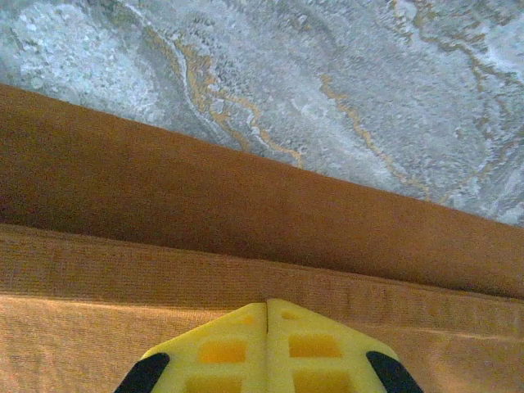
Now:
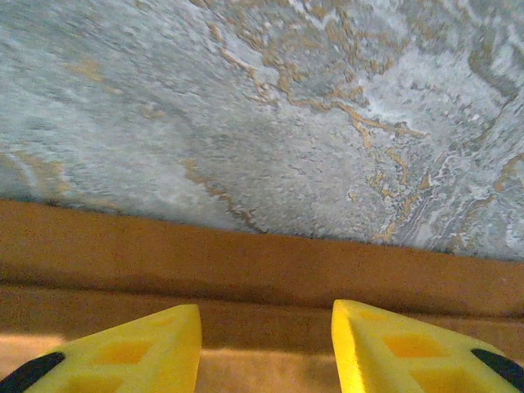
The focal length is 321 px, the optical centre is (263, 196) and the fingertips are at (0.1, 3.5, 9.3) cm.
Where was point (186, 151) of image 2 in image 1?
[325, 67]
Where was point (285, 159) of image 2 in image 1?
[408, 89]
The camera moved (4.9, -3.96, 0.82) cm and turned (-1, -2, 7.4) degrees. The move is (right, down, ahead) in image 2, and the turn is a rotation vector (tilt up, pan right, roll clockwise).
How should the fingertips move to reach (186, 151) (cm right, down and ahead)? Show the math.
Same point in image 1: (325, 67)
Lens distortion: small
Without the rotation = (325, 67) rotated by (1, 2, -7.4) degrees = (319, 52)
Parallax in x = 319 - 186 = 133 px
Pixels from centre = 319 - 263 = 56 px
Depth = (focal length * move right - pixels from centre * move ahead) / parallax = (321 * 4.9 - 56 * 0.82) / 133 = (1572.9 - 45.92) / 133 = 1526.98 / 133 = 11.5 cm
Right of the camera = (x - centre x) * depth / focal length = (186 - 263) * 11.5 / 321 = -2.8 cm
Down from the camera = (y - centre y) * depth / focal length = (151 - 196) * 11.5 / 321 = -1.6 cm
From the fingertips = (right, down, depth) - fingertips = (-2.8, -1.6, 11.5) - (0.1, 3.5, 9.3) = (-2.9, -5.1, 2.2) cm
Is that point where the fingertips would close? no
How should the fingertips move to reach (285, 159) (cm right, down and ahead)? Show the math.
Same point in image 1: (408, 89)
Lens distortion: small
Without the rotation = (408, 89) rotated by (1, 2, -7.4) degrees = (407, 62)
Parallax in x = 407 - 285 = 122 px
Pixels from centre = 407 - 263 = 144 px
Depth = (focal length * move right - pixels from centre * move ahead) / parallax = (321 * 4.9 - 144 * 0.82) / 122 = (1572.9 - 118.08) / 122 = 1454.82 / 122 = 11.9 cm
Right of the camera = (x - centre x) * depth / focal length = (285 - 263) * 11.9 / 321 = 0.8 cm
Down from the camera = (y - centre y) * depth / focal length = (159 - 196) * 11.9 / 321 = -1.4 cm
From the fingertips = (right, down, depth) - fingertips = (0.8, -1.4, 11.9) - (0.1, 3.5, 9.3) = (0.7, -4.9, 2.6) cm
Is that point where the fingertips would close? no
